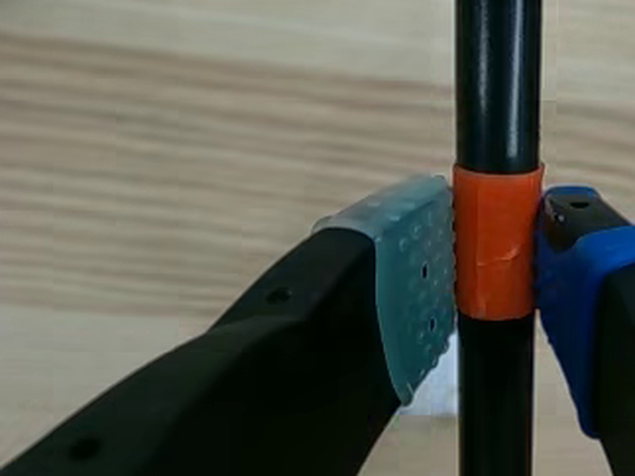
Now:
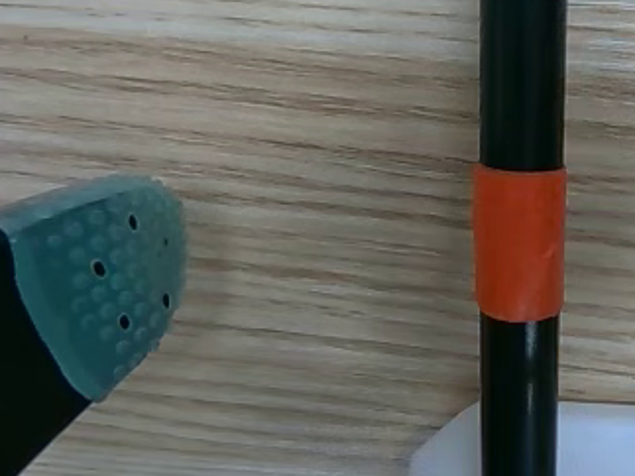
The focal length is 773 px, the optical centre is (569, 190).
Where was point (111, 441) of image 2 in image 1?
[33, 303]
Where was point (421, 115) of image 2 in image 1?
[262, 91]
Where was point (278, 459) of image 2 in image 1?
[151, 313]
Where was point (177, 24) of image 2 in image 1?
[127, 36]
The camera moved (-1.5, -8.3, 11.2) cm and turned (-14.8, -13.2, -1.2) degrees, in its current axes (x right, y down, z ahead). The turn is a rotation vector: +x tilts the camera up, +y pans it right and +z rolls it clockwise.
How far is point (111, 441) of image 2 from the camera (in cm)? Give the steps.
In image 1: (33, 303)
Lens distortion: too large to triangulate
Estimated depth ≈ 15.1 cm
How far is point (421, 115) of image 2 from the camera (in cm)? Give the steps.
In image 1: (262, 91)
Lens distortion: small
Corrected for the turn = (262, 91) rotated by (14.8, 13.2, 1.2) degrees = (445, -116)
Shift in y = -116 - 115 = -231 px
Pixels from centre = -116 - 190 = -306 px
Depth = (focal length * move down - pixels from centre * move ahead) / shift = (773 * (-8.3) - (-306) * 11.2) / (-231) = (-6415.9 - (-3427.2)) / (-231) = -2988.7 / (-231) = 12.9 cm
